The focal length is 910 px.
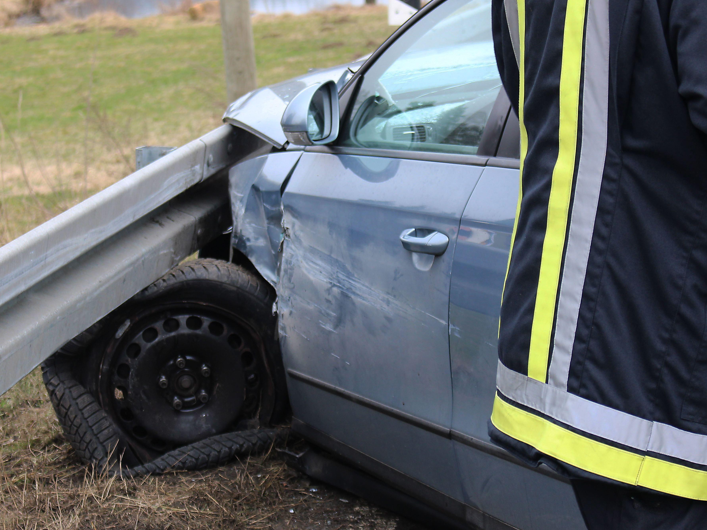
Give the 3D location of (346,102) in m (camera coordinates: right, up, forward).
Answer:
(-0.02, 0.49, 2.76)

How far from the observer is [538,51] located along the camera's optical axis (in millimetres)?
1389

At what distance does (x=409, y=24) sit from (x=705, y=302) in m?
1.63

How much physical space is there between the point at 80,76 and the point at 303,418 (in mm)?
12955

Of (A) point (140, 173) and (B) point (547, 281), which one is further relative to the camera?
(A) point (140, 173)

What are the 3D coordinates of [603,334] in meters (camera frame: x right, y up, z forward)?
(0.37, -0.10, 1.34)

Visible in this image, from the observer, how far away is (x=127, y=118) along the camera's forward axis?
10591 millimetres

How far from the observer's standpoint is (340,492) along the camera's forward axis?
3027mm

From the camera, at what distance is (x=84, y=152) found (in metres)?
8.04

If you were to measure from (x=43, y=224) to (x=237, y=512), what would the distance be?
1.07 metres

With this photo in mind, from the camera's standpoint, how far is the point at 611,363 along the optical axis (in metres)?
1.34

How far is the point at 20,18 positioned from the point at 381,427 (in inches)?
1216

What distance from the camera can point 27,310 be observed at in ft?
7.93

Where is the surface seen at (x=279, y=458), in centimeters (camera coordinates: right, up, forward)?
(-26, -68, 320)

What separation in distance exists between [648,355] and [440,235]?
0.92 m

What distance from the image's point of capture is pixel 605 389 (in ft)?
4.41

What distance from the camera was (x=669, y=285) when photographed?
4.29 ft

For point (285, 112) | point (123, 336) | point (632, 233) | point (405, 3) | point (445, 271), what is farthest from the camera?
point (405, 3)

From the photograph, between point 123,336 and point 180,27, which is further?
point 180,27

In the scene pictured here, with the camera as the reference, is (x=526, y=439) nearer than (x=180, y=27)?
Yes

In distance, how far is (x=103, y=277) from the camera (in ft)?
8.84

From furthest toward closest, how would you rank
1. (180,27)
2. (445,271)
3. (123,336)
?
1. (180,27)
2. (123,336)
3. (445,271)

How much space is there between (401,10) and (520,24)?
14.2 ft
